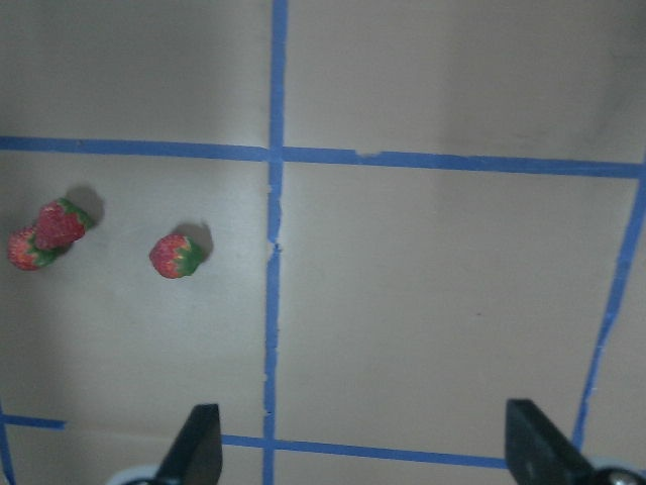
Prompt: What's the camera depth reading for the point at [168, 163]? I need it in cm.
Response: 32.3 centimeters.

Prompt: Tell me the distance between the camera and the point at [482, 234]. I need it in cm.
Response: 32.0 centimeters.

Prompt: So how far away from us is the point at [223, 335] in this picture? I need it in cm.
Response: 35.9 centimeters.

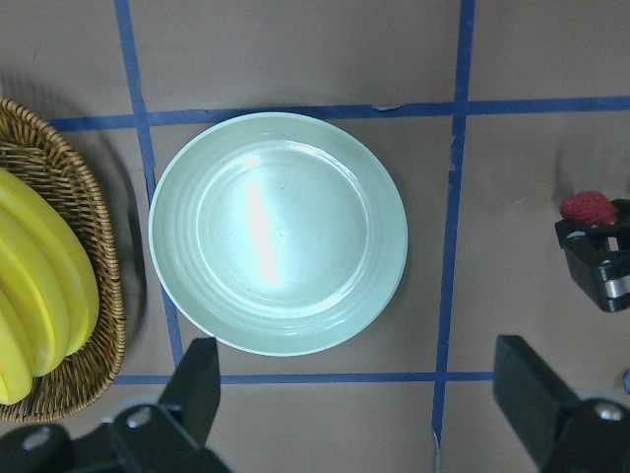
Prompt: What's the camera depth reading for the point at [404, 320]? I need it in cm.
Response: 39.9 centimeters.

Prompt: Tell me the distance between the camera and the point at [529, 119]. I need it in cm.
Response: 33.8 centimeters.

Prompt: So how far away from us is the point at [583, 142] in this picture? I need it in cm.
Response: 34.3 centimeters.

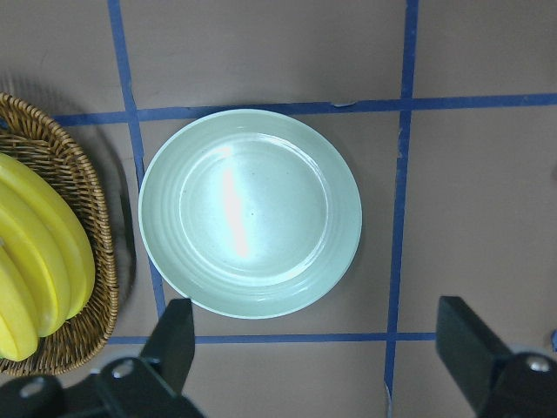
Prompt: What's the camera depth reading for the point at [0, 190]? I need it in cm.
Response: 31.1 centimeters.

Prompt: Tell me the distance between the camera and the point at [334, 84]. I need it in cm.
Response: 34.2 centimeters.

Prompt: So how far away from us is the point at [70, 181] in this picture? I need it in cm.
Response: 36.8 centimeters.

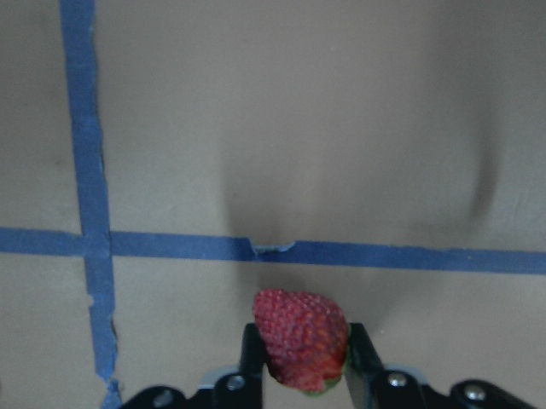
Prompt: What's the camera depth reading for the point at [354, 244]? I need it in cm.
Response: 14.5 centimeters.

Prompt: Tell me the distance between the camera and the point at [2, 20]. I need it in cm.
Response: 11.2 centimeters.

Prompt: So how far away from us is the point at [148, 51] in this picture? I need it in cm.
Response: 11.7 centimeters.

